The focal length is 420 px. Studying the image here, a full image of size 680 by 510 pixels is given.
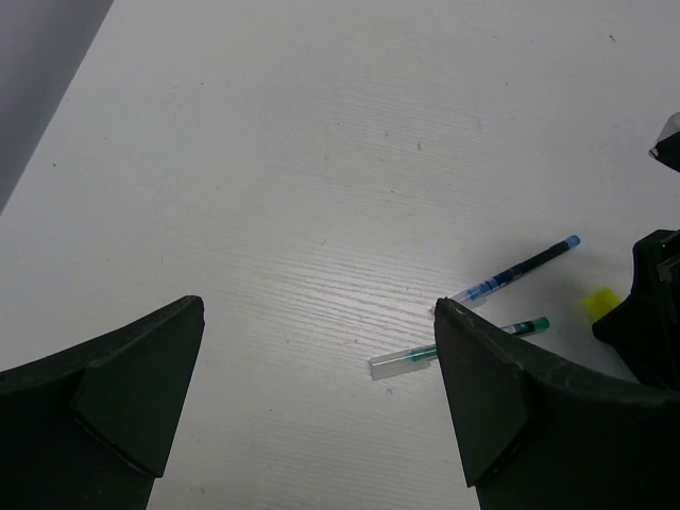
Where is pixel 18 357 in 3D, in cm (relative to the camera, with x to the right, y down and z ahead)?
(-22.5, 7.1, 29.7)

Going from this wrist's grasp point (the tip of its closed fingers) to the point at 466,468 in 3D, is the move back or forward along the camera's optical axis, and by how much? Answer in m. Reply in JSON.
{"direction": "back", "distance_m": 0.036}

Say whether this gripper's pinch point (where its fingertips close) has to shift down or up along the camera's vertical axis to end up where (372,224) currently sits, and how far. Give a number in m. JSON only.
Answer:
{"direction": "up", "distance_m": 0.045}

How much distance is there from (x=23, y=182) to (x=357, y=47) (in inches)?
12.73

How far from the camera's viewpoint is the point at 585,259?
343 millimetres

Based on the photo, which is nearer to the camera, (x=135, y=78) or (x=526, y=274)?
(x=526, y=274)

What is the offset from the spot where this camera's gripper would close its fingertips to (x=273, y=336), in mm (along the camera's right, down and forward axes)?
(-38, 40, 160)

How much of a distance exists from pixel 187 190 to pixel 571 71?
0.386 metres

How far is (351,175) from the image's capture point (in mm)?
359

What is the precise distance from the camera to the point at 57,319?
1.007 feet

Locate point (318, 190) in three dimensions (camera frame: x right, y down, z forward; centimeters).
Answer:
(-1.2, -5.8, 35.2)

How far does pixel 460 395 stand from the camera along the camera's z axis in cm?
11.9

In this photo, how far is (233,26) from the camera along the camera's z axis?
410 mm

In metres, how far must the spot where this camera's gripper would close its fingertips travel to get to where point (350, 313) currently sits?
0.171

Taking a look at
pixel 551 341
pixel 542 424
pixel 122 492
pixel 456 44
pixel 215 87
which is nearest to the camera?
pixel 542 424

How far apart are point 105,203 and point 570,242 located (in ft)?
1.263

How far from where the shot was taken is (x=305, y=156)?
14.28 inches

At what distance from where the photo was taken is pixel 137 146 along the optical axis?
36.0 cm

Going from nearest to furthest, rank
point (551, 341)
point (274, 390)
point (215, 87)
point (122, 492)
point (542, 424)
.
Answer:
point (542, 424) → point (122, 492) → point (274, 390) → point (551, 341) → point (215, 87)

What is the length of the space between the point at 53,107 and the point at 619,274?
0.511 meters

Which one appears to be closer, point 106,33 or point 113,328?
point 113,328

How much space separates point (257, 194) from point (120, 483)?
275mm

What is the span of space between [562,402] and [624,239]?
1.173 feet

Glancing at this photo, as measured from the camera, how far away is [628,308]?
271 millimetres

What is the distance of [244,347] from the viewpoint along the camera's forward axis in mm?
306

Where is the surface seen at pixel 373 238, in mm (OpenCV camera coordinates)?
(34, -17, 340)

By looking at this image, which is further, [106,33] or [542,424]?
[106,33]
